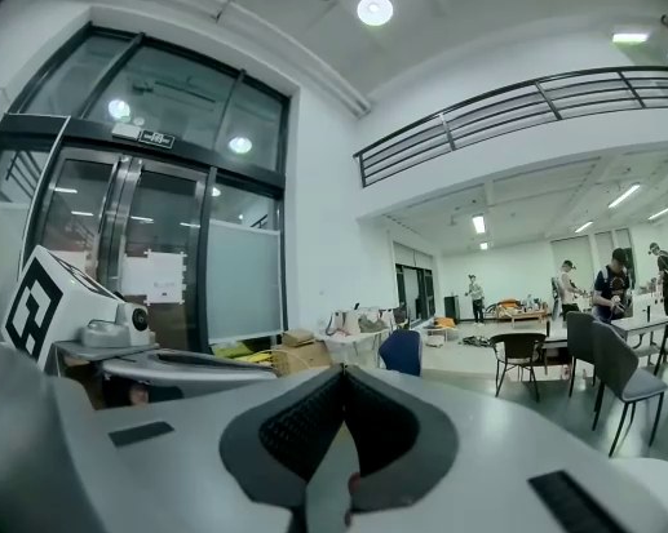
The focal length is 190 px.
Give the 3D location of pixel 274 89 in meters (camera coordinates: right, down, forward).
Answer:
(-1.087, -3.149, 2.728)

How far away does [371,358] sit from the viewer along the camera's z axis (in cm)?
259.5

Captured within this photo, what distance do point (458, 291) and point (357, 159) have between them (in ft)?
17.69

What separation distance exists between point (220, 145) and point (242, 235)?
122.1 centimetres

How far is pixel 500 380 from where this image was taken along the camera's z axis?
4.481 feet

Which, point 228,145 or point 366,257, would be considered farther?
point 366,257

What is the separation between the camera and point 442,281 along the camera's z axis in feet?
20.93

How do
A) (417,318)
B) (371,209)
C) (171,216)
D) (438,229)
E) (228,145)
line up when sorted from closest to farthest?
1. (171,216)
2. (228,145)
3. (371,209)
4. (438,229)
5. (417,318)

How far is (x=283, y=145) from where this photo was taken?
2776 mm

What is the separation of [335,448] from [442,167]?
3.33 meters

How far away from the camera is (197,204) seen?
1.82m

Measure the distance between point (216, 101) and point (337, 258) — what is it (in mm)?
2891

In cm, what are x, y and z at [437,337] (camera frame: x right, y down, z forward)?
(271.4, 188.2, 462.7)

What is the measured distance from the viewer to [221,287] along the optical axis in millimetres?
1978

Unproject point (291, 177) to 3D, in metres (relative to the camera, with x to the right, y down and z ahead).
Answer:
(-0.592, -1.226, 2.543)

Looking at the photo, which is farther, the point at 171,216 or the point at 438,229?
the point at 438,229

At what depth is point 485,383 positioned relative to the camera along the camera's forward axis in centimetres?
179.9

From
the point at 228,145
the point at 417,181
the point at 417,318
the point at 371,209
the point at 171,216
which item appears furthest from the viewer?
the point at 417,318

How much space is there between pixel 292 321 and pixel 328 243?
3.854 ft

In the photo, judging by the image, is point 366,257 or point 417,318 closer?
point 366,257

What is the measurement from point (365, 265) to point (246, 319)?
204.6 cm

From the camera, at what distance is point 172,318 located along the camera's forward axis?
1.56 meters

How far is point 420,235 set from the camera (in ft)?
17.33
